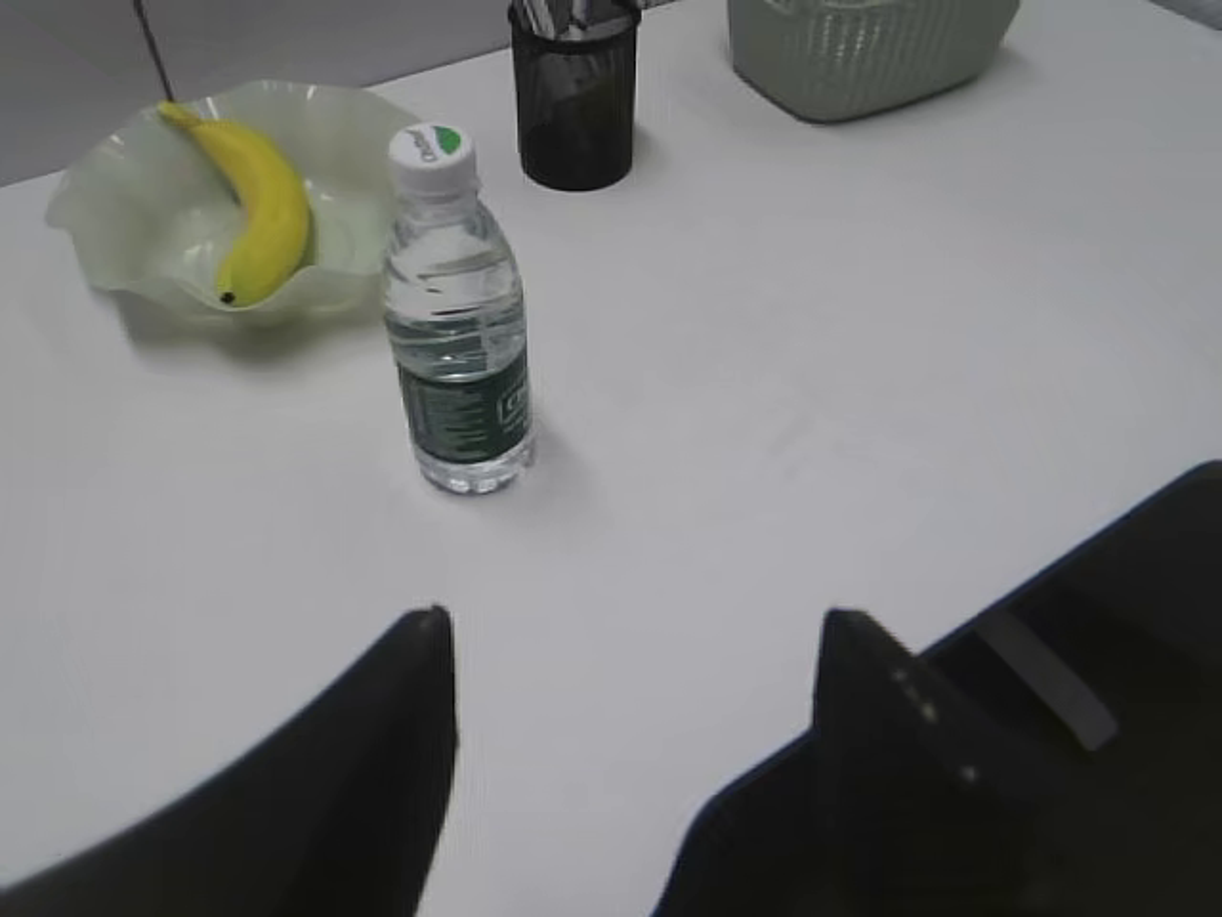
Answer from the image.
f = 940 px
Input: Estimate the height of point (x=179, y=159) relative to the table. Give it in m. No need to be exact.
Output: about 0.03 m
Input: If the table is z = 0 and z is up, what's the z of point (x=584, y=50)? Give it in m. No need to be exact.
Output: about 0.09 m
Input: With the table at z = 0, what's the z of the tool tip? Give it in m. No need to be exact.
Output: about 0.24 m
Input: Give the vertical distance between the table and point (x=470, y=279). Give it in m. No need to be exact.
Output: about 0.12 m
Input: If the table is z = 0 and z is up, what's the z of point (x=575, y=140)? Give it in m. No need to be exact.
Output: about 0.03 m
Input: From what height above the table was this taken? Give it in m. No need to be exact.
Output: about 0.35 m
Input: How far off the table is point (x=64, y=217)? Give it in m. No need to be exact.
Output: about 0.05 m
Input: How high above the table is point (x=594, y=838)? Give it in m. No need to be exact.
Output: about 0.00 m
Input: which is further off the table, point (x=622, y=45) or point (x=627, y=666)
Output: point (x=622, y=45)
